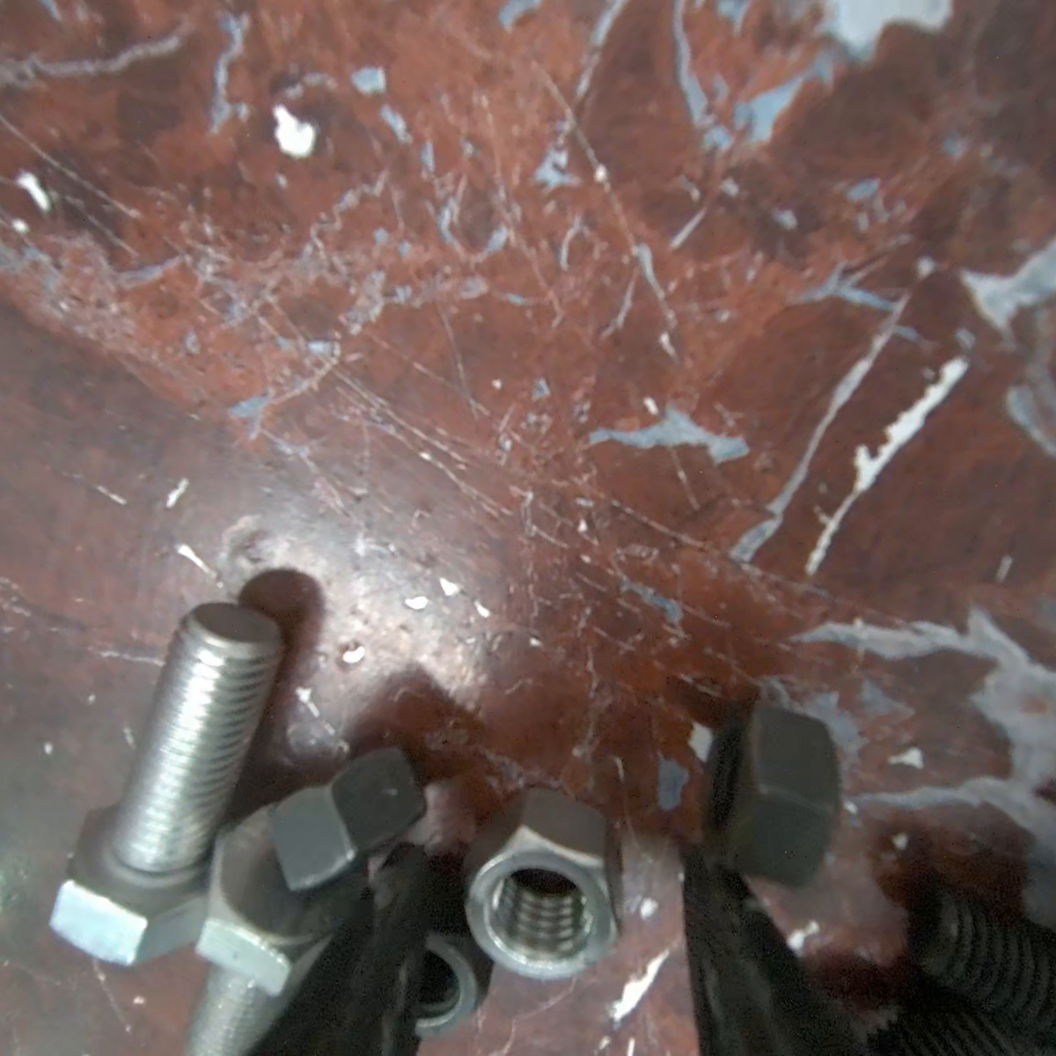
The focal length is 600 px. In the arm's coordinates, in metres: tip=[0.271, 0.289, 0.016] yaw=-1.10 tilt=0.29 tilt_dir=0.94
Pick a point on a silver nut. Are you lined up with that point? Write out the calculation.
Silver nut: at (531, 904)
Going straight down, the gripper lands at: (555, 869)
Offset right in the picture ≈ -0.003 m
Offset up in the picture ≈ -0.008 m
Picture right, in the arm's axes = (cos(yaw), sin(yaw)) = (cos(-1.10), sin(-1.10)) = (0.454, -0.891)
Picture up, in the arm's axes = (-sin(yaw), cos(yaw)) = (0.891, 0.454)
Move = offset right × picture right + offset up × picture up = -0.003 × (0.454, -0.891) + (-0.008) × (0.891, 0.454) = (-0.008, -0.001) m
Target = tip + move = (0.271, 0.289) + (-0.008, -0.001) = (0.263, 0.288) m
Length of the move = √((-0.008)² + (-0.001)²) = 0.008 m
Lined up (within 0.02 m)? 0.008 < 0.02, so yes
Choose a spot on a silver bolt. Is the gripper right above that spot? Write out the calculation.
Silver bolt: at (227, 647)
Going straight down, the gripper lands at: (555, 869)
Offset right in the picture ≈ -0.047 m
Offset up in the picture ≈ 0.035 m
Picture right, in the arm's axes = (cos(yaw), sin(yaw)) = (cos(-1.10), sin(-1.10)) = (0.454, -0.891)
Picture up, in the arm's axes = (-sin(yaw), cos(yaw)) = (0.891, 0.454)
Move = offset right × picture right + offset up × picture up = -0.047 × (0.454, -0.891) + 0.035 × (0.891, 0.454) = (0.010, 0.058) m
Target = tip + move = (0.271, 0.289) + (0.010, 0.058) = (0.281, 0.347) m
Length of the move = √(0.010² + 0.058²) = 0.059 m
Lined up (within 0.02 m)? 0.059 ≥ 0.02, so no
